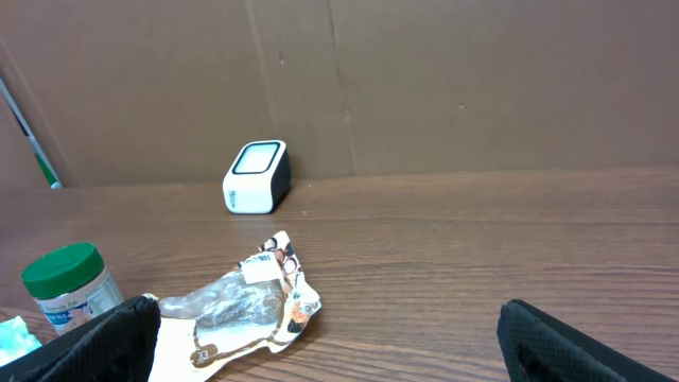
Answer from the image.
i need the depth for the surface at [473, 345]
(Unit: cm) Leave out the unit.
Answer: 28.9
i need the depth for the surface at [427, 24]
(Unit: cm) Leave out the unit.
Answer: 51.5
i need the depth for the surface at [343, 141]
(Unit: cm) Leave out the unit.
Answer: 63.5
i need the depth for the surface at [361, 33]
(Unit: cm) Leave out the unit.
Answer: 54.4
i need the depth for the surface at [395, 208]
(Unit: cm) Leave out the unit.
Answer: 51.9
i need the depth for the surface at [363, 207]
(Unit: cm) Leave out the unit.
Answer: 53.8
